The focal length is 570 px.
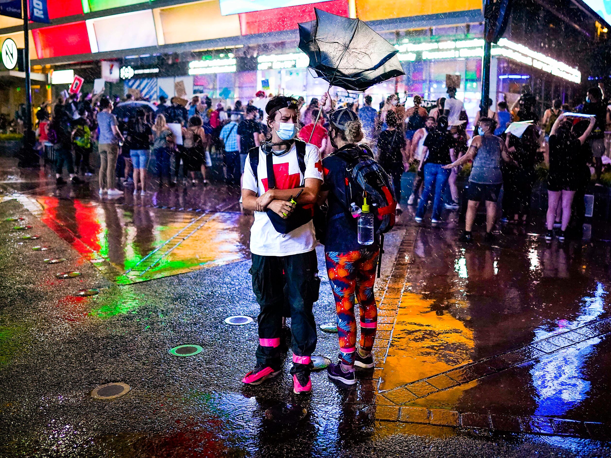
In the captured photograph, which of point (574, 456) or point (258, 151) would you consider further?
point (258, 151)

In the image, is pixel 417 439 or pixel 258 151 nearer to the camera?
pixel 417 439

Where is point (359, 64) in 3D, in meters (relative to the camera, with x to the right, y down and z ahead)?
(0.42, -1.26, 4.37)

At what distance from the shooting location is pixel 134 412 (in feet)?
12.2

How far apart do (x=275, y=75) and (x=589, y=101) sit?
13503 millimetres

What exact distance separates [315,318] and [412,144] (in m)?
7.08

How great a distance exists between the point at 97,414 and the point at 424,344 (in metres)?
2.72

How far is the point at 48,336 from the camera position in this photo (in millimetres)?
5028

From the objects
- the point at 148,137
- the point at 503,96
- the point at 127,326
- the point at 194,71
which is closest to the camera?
the point at 127,326

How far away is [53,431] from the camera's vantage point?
3.46 meters

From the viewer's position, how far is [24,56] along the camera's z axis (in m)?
20.7

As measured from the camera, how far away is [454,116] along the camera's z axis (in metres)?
14.9

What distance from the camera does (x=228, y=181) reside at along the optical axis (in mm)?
16043

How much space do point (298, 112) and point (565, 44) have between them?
25.2 metres

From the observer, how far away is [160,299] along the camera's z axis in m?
6.12

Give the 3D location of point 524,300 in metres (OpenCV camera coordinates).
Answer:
(2.40, 0.78, 6.26)

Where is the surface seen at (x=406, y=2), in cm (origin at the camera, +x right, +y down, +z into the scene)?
(320, -721, 1814)

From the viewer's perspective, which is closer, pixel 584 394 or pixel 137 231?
pixel 584 394

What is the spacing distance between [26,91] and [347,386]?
1986 cm

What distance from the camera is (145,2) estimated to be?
24.5 meters

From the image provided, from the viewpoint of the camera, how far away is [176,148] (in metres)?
15.8

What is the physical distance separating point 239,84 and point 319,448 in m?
21.7

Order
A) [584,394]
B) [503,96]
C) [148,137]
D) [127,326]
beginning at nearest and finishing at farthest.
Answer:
[584,394] → [127,326] → [148,137] → [503,96]
